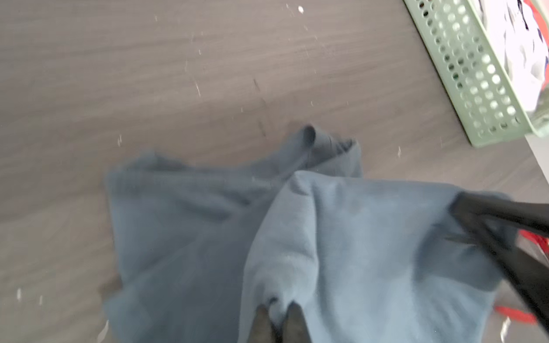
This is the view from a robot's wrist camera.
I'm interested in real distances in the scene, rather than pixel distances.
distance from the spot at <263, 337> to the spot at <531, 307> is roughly 5.8 inches
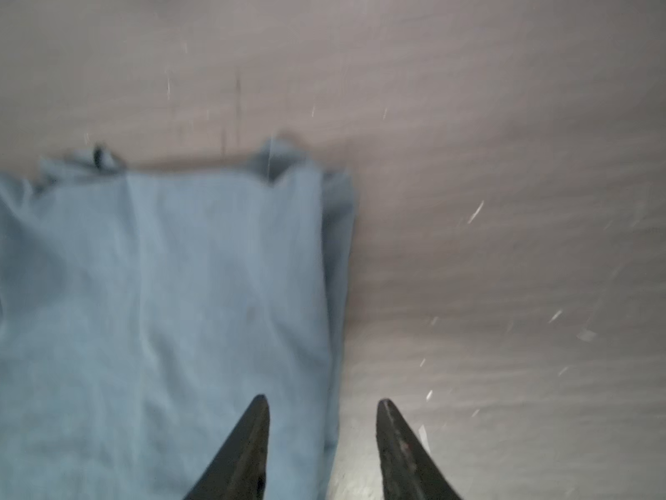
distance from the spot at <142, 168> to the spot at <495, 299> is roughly 10.6 inches
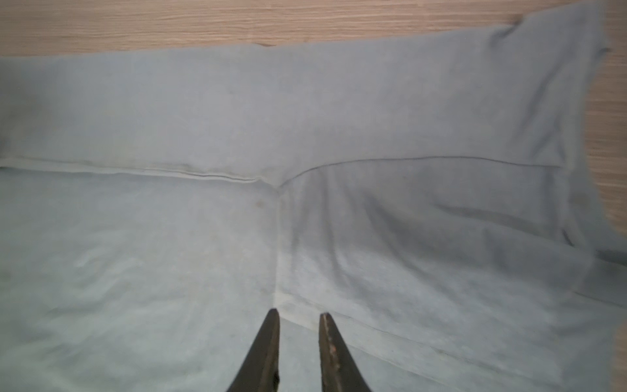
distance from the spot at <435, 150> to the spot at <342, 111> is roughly 3.5 inches
